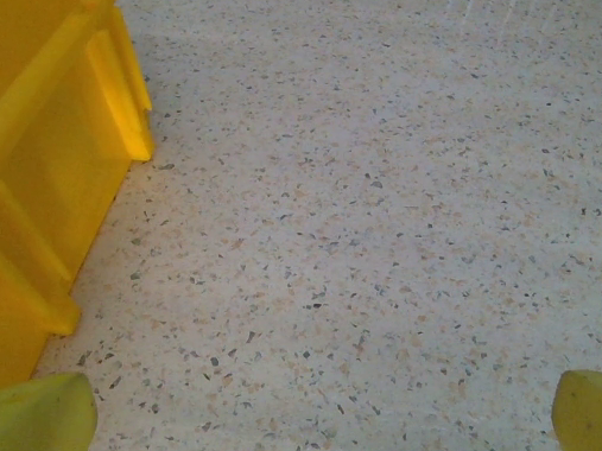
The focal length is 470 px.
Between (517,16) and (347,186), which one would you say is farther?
(517,16)

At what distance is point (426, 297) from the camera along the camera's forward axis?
0.597ft

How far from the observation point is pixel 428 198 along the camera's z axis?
0.698 feet

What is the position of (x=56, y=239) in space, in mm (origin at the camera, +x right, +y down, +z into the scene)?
(-86, 5, 164)

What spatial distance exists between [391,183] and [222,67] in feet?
0.422

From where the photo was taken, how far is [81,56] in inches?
6.42

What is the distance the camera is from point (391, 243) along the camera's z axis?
198 mm

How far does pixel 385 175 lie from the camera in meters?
0.222

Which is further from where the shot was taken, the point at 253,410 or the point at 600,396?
the point at 253,410

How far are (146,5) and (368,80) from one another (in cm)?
16.8

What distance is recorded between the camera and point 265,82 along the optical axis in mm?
266

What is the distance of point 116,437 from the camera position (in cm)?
15.3

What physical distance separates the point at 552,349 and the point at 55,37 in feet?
0.676

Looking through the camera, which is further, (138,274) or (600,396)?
(138,274)

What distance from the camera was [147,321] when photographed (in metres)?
0.178

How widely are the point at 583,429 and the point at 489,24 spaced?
0.289 metres

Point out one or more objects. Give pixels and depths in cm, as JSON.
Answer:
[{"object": "yellow-orange bin", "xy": [5, 162], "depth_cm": 12.7}]

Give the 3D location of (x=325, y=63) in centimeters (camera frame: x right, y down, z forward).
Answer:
(1.5, -9.7, 27.7)
